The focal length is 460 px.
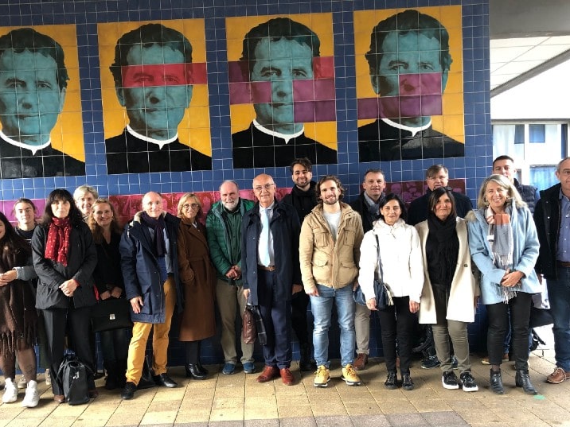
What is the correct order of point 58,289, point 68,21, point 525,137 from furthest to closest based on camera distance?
point 525,137 → point 68,21 → point 58,289

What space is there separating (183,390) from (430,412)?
193 centimetres

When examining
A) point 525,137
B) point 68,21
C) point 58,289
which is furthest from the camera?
point 525,137

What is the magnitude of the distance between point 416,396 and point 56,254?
116 inches

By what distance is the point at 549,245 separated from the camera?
142 inches

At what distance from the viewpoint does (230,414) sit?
326cm

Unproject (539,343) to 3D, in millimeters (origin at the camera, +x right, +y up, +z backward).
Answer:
(2393, -1221, -4338)

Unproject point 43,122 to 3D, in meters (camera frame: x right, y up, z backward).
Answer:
(-2.30, 0.86, -4.32)

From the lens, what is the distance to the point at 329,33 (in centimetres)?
434

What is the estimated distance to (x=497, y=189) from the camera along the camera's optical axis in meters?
3.42

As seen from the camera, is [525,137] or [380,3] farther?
[525,137]

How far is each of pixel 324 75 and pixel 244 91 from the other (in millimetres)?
779

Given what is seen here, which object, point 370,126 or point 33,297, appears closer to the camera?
point 33,297

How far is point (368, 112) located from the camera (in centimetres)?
438

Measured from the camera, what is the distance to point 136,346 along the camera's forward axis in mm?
3654

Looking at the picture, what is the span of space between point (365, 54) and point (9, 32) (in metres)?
3.35

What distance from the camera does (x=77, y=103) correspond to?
14.1 ft

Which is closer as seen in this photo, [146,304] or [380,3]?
[146,304]

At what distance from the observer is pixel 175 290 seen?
12.6 feet

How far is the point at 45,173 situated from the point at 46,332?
158 centimetres

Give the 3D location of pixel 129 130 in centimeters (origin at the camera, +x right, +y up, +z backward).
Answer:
(-148, 79, -435)

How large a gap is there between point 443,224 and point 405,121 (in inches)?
52.8

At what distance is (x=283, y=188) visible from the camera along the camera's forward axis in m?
4.39
